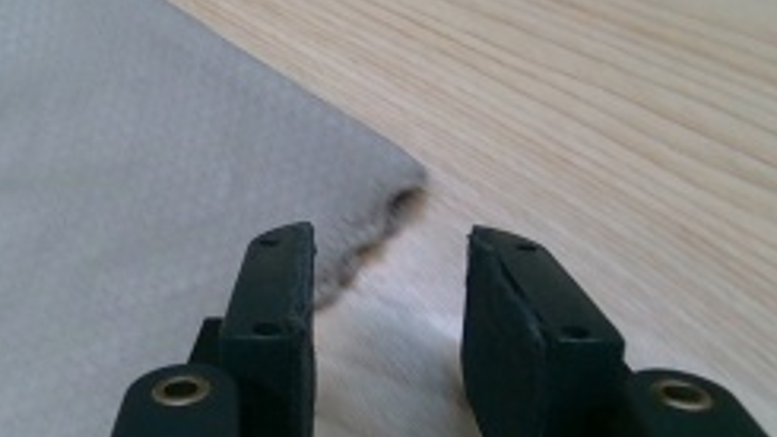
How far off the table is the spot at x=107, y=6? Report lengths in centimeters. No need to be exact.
0
